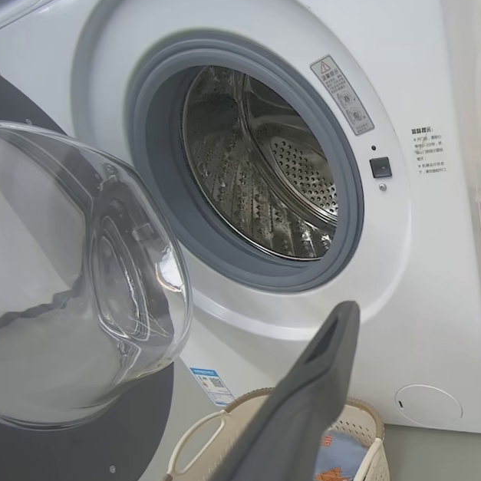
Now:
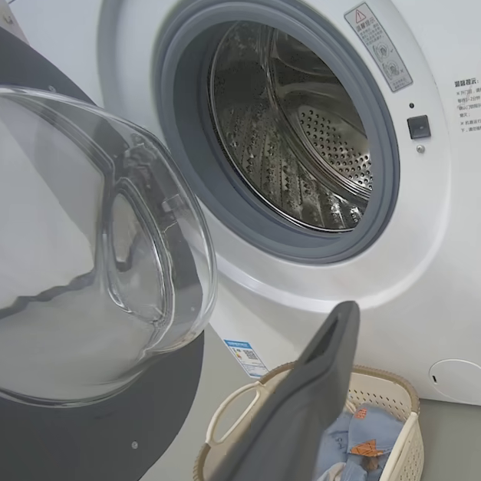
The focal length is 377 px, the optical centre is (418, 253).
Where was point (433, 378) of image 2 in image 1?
[399, 403]
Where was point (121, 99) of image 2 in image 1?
[93, 129]
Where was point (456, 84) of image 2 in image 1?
[413, 131]
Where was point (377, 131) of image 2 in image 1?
[342, 170]
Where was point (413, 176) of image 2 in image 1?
[376, 211]
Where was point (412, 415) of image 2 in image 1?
[376, 441]
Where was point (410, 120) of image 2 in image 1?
[373, 161]
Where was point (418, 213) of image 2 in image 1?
[381, 246]
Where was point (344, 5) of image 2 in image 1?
[310, 57]
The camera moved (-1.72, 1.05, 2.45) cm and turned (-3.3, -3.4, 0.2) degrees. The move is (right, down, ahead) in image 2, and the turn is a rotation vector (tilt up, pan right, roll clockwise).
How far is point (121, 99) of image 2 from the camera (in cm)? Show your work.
Same point in image 1: (93, 129)
Lens distortion: too large to triangulate
Depth by eye ≈ 46.3 cm
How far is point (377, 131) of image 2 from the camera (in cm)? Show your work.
Same point in image 1: (342, 170)
Lens distortion: small
Corrected for the turn = (342, 170) rotated by (3.3, 3.4, -0.2) degrees = (364, 148)
Shift in y = 148 - 131 = 17 px
Pixels from centre = 148 - 253 = -105 px
Depth = (focal length × move down - pixels from centre × move ahead) / shift = (377 × 1.05 - (-105) × 2.45) / 17 = (395.85 - (-257.25)) / 17 = 653.1 / 17 = 38.4 cm
